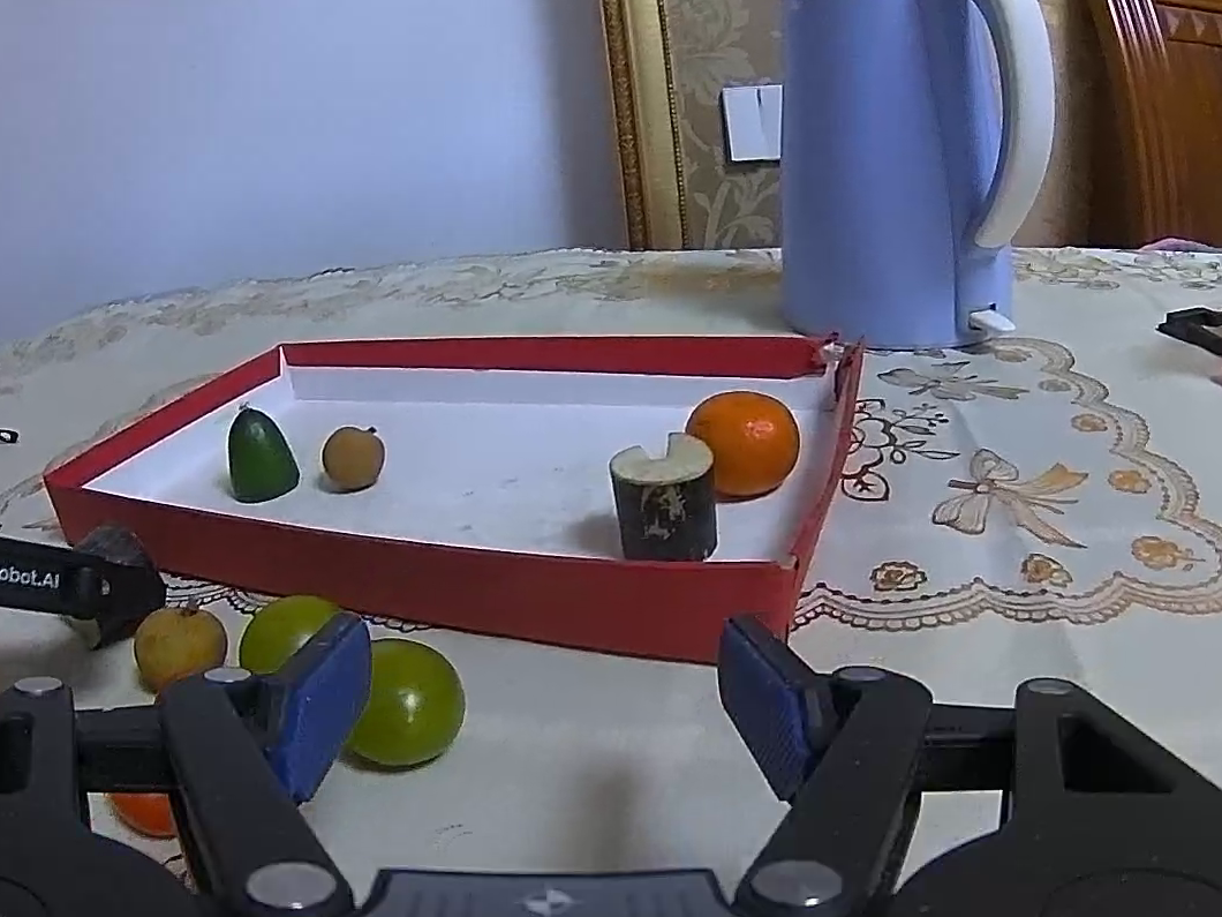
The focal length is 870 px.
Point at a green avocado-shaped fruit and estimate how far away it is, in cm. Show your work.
Position in the image: (264, 471)
Edge pixels: (258, 409), (266, 499)
Span in the image = √((266 − 258)² + (499 − 409)²) = 90 px
Actual span ≈ 3.9 cm
Distance = focal length × actual span / span in the image = 870 × 3.9 / 90 = 37.7 cm
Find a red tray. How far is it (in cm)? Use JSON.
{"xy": [540, 528], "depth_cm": 32.0}
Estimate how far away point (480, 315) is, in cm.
61.9
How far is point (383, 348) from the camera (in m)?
0.46
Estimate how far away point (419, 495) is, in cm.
35.6
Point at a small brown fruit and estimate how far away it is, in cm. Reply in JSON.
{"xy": [174, 643], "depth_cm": 23.7}
